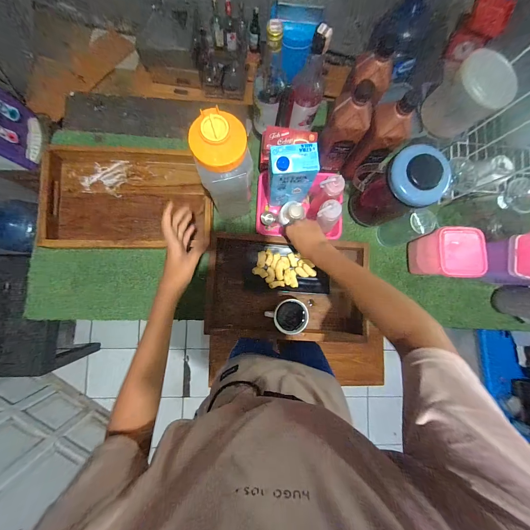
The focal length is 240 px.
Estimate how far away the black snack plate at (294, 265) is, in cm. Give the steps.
Edge pixels: (242, 274), (329, 277)
True size ≈ 22.5 cm
Size in pixels = √((329 - 242)² + (277 - 274)²) = 87 px
Depth = focal length × true size / size in pixels = 240 × 22.5 / 87 = 62.1 cm
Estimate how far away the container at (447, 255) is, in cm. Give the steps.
Edge pixels: (406, 252), (487, 252)
True size ≈ 20.3 cm
Size in pixels = 487 - 406 = 81 px
Depth = focal length × true size / size in pixels = 240 × 20.3 / 81 = 60.1 cm
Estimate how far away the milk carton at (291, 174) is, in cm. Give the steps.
Edge pixels: (295, 144), (295, 201)
True size ≈ 13.1 cm
Size in pixels = 201 - 144 = 57 px
Depth = focal length × true size / size in pixels = 240 × 13.1 / 57 = 55.2 cm
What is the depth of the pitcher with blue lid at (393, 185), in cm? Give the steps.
Edge pixels: (348, 204), (450, 165)
True size ≈ 25.2 cm
Size in pixels = √((450 - 348)² + (204 - 165)²) = 109 px
Depth = focal length × true size / size in pixels = 240 × 25.2 / 109 = 55.5 cm
